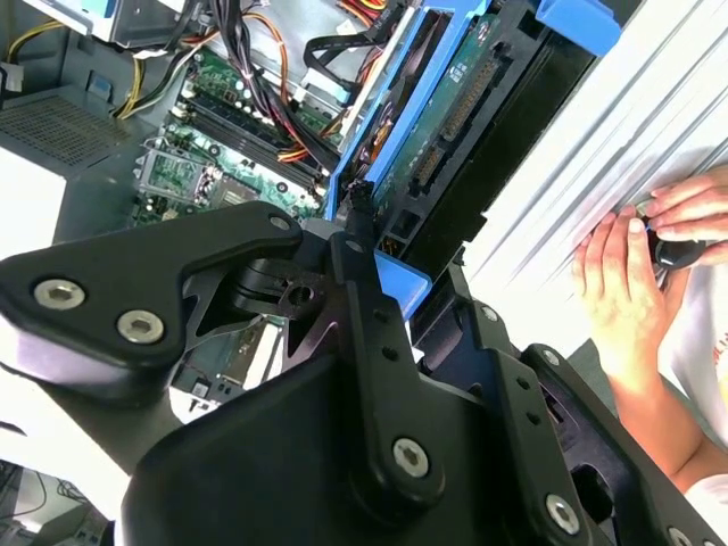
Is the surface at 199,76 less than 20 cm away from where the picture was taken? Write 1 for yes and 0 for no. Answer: 0
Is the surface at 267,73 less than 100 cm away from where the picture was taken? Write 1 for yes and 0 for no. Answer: 1
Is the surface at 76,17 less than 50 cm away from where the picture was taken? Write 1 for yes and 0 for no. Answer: 1
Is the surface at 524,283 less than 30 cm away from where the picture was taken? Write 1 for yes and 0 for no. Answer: 0
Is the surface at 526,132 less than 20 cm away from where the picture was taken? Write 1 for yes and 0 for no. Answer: 1
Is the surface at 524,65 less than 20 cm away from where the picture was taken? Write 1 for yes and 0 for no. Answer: 1
